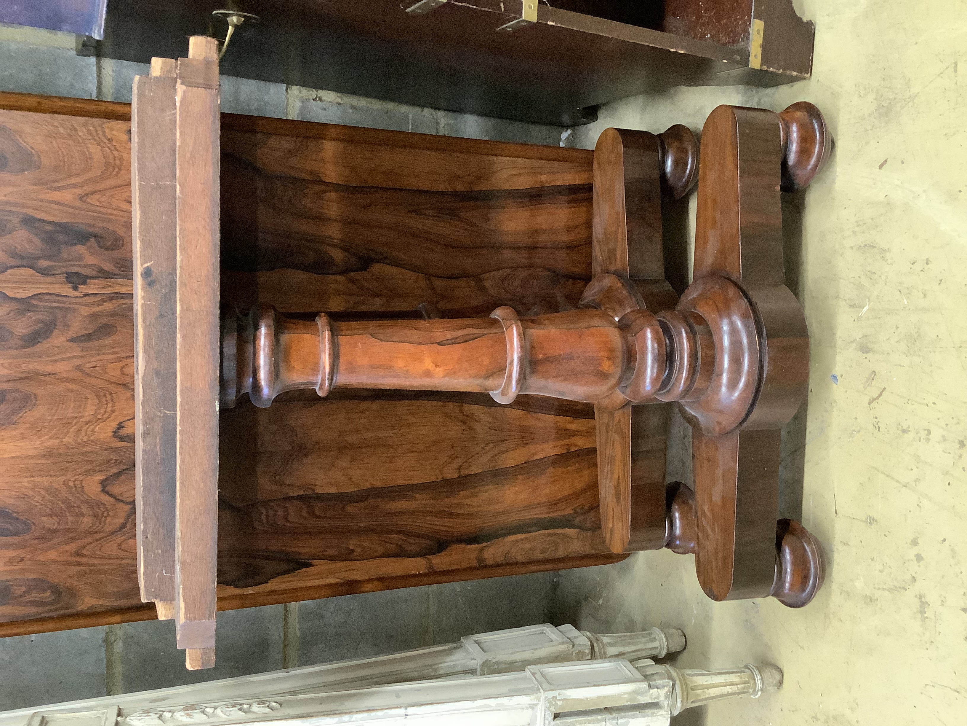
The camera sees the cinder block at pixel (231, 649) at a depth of 1.41 metres.
